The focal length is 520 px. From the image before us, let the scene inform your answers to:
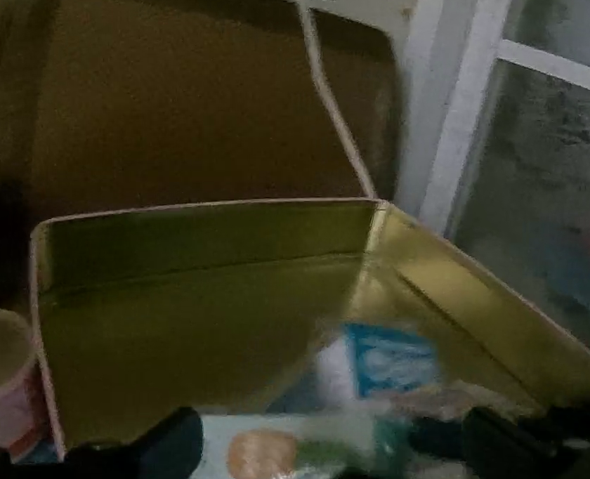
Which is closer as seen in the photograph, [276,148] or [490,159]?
[276,148]

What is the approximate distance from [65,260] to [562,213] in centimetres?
43.1

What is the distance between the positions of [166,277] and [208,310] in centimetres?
4.5

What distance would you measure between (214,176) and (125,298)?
0.12m

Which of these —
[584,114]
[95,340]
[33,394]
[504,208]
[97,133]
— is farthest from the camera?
[504,208]

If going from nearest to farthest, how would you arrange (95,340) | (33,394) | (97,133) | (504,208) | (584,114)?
(33,394) < (95,340) < (97,133) < (584,114) < (504,208)

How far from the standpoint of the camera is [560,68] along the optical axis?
1.410 ft

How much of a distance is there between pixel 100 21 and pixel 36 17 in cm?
4.9

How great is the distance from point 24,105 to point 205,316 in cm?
21.1

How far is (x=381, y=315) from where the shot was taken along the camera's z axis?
41.1cm

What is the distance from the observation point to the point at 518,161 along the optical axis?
485 millimetres

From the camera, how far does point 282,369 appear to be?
1.096 ft

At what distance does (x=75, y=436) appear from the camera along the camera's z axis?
0.25 metres

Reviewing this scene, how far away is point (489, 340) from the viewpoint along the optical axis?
36.1cm

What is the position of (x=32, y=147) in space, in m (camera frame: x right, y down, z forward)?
(-0.199, -0.073, 0.356)

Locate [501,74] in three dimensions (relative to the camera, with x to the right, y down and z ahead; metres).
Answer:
(0.207, -0.174, 0.488)

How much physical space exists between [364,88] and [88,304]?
29.7cm

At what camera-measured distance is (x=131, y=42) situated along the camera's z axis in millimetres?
357

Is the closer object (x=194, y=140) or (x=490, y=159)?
(x=194, y=140)

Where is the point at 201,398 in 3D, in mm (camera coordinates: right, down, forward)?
(-57, 94, 299)

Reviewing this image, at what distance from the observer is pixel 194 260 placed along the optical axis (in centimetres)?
39.9

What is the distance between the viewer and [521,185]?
48.7cm

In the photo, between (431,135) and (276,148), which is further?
(431,135)
